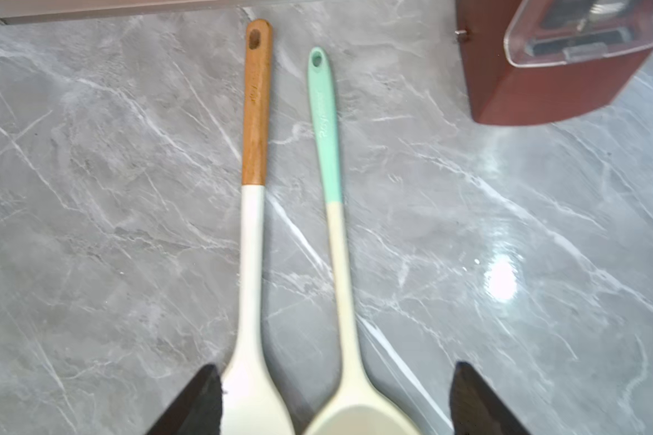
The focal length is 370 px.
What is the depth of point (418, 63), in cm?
28.2
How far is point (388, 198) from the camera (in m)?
0.264
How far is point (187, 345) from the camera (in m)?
0.263
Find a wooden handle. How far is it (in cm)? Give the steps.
Position in the image: (258, 33)
Opposite edges: (254, 184), (259, 19)
Span in the image = sqrt((259 - 254)**2 + (184 - 19)**2) = 165 px
Real span ~ 11.9 cm
Depth = focal length * real span / span in the image = 370 * 11.9 / 165 = 26.7 cm
